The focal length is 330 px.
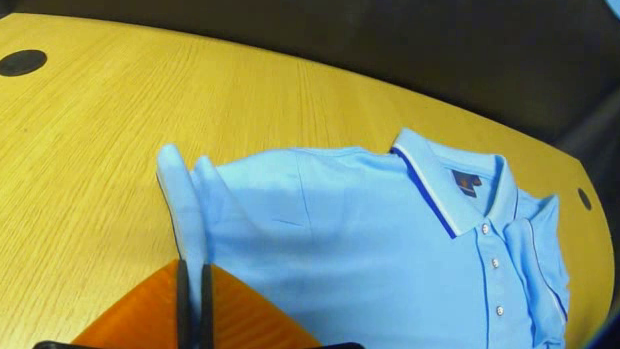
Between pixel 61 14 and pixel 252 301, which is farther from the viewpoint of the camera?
pixel 61 14

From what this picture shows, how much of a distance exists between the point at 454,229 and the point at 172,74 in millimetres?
265

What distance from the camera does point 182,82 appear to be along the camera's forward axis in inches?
9.07

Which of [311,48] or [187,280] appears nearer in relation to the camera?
[187,280]

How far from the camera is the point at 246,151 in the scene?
202mm

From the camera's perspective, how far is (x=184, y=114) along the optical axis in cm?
20.6

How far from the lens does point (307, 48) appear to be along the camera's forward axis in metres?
0.32

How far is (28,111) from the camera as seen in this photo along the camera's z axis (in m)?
0.15

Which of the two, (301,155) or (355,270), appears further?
(301,155)

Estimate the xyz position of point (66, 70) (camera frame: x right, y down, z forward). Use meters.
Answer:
(-0.193, -0.096, 0.190)

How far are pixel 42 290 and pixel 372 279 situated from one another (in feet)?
0.56

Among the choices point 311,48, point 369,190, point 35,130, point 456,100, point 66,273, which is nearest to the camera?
point 66,273

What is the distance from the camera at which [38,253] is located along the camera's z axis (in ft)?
0.34

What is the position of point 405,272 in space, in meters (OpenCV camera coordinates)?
(0.064, 0.069, 0.188)

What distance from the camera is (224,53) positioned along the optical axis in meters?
0.28

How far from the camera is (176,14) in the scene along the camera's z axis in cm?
26.8

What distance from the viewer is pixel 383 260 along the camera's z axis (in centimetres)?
18.8

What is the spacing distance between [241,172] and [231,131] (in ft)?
0.13

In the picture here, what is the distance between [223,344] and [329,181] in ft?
0.47

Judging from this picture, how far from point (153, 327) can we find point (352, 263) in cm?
11.9

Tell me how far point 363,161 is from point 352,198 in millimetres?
39

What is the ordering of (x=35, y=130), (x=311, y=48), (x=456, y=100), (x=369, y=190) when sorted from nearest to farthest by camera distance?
(x=35, y=130)
(x=369, y=190)
(x=311, y=48)
(x=456, y=100)

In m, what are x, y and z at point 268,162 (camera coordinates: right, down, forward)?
(-0.026, -0.008, 0.199)
